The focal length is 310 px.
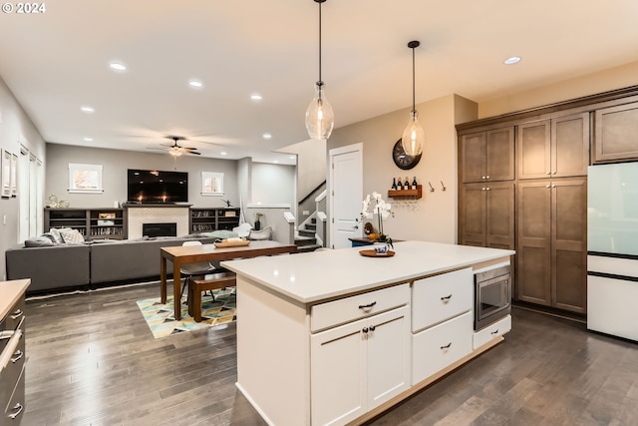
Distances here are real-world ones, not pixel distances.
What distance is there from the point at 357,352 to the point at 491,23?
282cm

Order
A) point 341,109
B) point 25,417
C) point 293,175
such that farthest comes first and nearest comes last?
point 293,175 > point 341,109 > point 25,417

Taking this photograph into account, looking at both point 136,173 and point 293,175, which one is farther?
point 293,175

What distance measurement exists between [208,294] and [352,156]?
339cm

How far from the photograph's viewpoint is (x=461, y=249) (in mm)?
3020

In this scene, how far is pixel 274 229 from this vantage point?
782cm

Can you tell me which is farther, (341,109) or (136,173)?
(136,173)

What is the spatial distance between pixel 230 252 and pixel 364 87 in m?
2.68

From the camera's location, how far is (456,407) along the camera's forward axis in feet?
6.57

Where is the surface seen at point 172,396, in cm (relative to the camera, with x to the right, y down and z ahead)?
(-99, 125, 212)

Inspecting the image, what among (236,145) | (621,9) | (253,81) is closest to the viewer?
(621,9)

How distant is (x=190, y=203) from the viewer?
966cm

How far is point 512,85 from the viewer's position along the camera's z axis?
4.02 meters

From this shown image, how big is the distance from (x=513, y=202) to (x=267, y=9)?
11.5 feet

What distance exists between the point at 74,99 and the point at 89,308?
295 centimetres

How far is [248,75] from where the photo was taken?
3.65m

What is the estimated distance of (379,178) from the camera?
5234mm

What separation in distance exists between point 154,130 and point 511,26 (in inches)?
244

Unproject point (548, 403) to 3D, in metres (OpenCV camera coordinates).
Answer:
(1.51, 1.26, 2.05)

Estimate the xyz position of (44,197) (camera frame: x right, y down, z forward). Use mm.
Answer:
(-6776, -394, 7676)

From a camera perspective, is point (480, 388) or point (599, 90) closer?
point (480, 388)

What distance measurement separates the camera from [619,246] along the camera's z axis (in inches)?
118

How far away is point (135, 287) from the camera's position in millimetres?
4895
